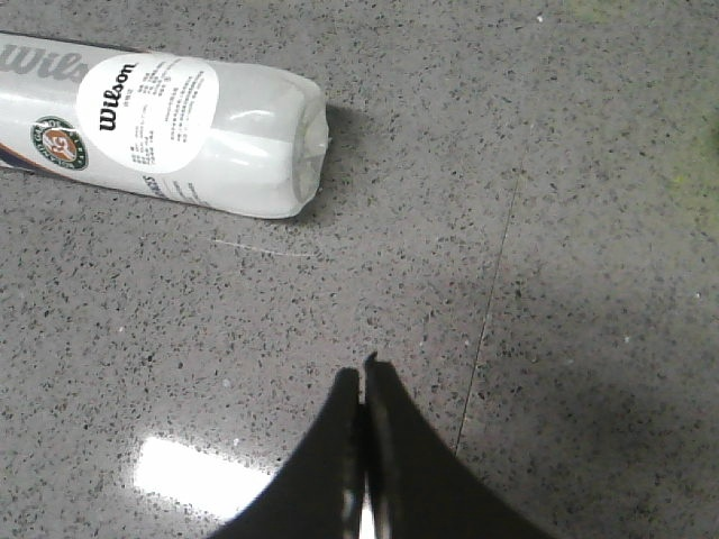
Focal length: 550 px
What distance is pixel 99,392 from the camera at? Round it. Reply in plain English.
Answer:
Somewhere near 29 cm.
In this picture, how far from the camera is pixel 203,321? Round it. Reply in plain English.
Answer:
It's roughly 30 cm from the lens.
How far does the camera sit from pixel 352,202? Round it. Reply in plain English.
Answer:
About 31 cm.
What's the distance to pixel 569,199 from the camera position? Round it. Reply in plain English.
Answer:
29 cm.
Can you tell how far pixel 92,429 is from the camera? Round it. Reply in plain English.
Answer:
Its depth is about 29 cm.
